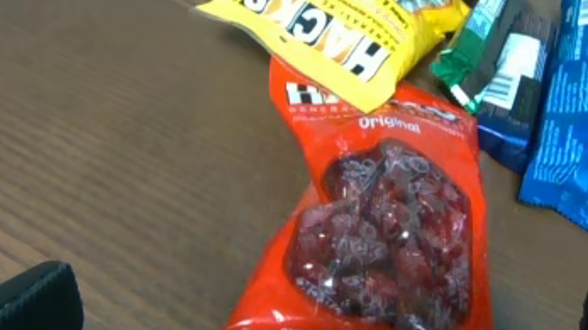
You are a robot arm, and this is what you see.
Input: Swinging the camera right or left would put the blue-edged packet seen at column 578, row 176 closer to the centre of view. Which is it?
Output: Right
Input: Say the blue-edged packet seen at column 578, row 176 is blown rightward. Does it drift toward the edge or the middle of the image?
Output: The edge
